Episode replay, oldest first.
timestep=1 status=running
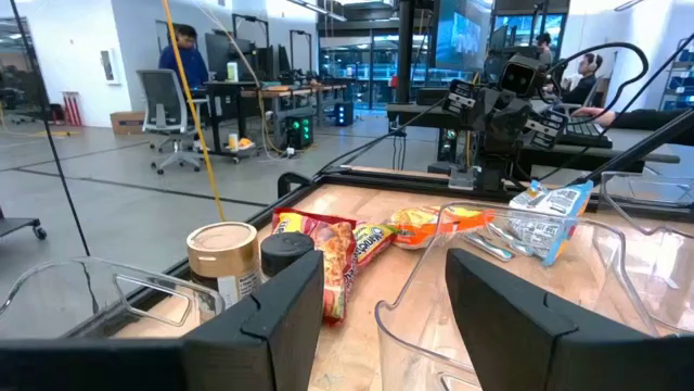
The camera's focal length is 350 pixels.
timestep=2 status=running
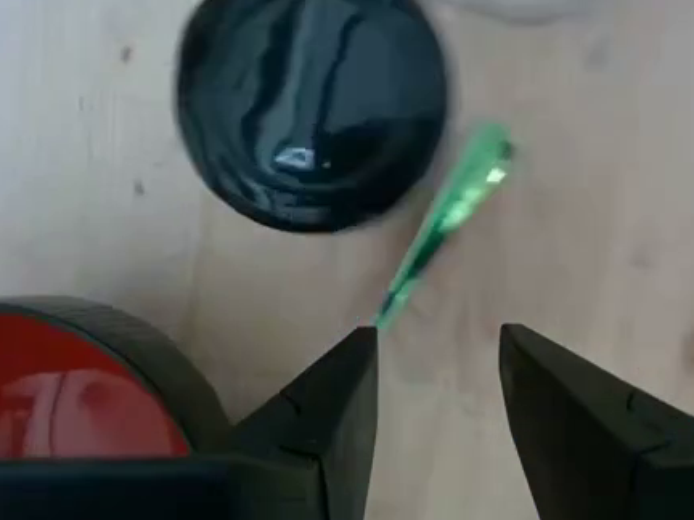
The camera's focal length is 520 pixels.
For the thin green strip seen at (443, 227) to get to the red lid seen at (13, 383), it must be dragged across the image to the left.
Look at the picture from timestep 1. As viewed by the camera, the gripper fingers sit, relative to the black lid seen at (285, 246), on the right.
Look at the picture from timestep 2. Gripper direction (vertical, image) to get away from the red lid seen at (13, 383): up.
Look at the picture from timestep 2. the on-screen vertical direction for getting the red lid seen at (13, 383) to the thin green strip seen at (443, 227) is up
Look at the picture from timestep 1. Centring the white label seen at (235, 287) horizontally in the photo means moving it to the right.
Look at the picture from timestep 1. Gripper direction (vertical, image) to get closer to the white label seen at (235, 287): down.
